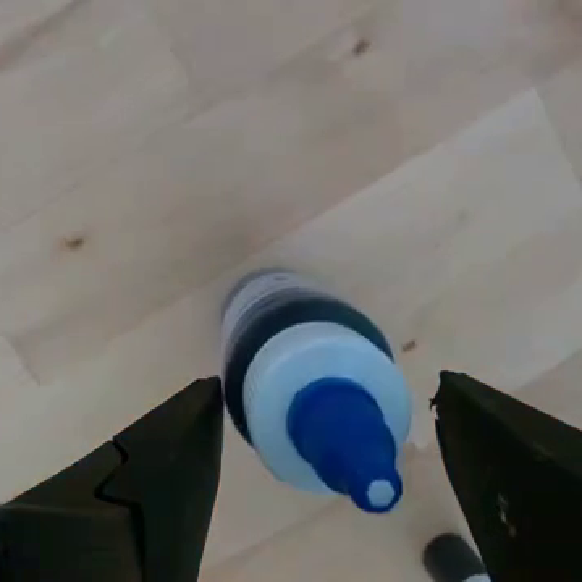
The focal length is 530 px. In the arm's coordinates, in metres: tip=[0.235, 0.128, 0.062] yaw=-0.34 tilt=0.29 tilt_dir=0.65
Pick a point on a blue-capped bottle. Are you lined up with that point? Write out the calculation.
Blue-capped bottle: pixel (314, 396)
Spot straight below the gripper: (325, 387)
Error right in the picture ≈ -0.008 m
Error up in the picture ≈ 0.005 m
Picture right, in the arm's axes = (cos(yaw), sin(yaw)) = (cos(-0.34), sin(-0.34)) = (0.943, -0.333)
Picture up, in the arm's axes = (-sin(yaw), cos(yaw)) = (0.333, 0.943)
Move = error right × picture right + error up × picture up = -0.008 × (0.943, -0.333) + 0.005 × (0.333, 0.943) = (-0.006, 0.007) m
Goal = tip + move = (0.235, 0.128) + (-0.006, 0.007) = (0.229, 0.135) m
Length of the move = √((-0.006)² + 0.007²) = 0.009 m
Lined up (within 0.02 m)? 0.009 < 0.02, so yes
